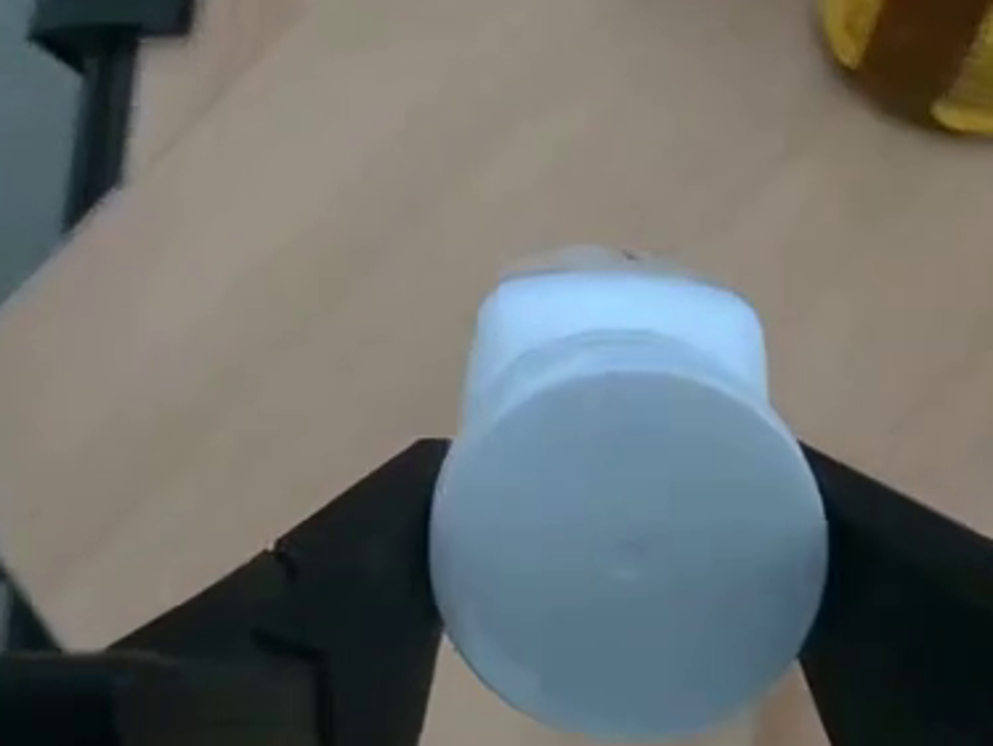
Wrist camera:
[request] Quick check: width of the white bottle seen at [627, 521]? [millimeters] Number only.
[reply] 37
[request] In this picture, how far from the camera is the white bottle seen at [627, 521]? [millimeters] Number only.
[reply] 80
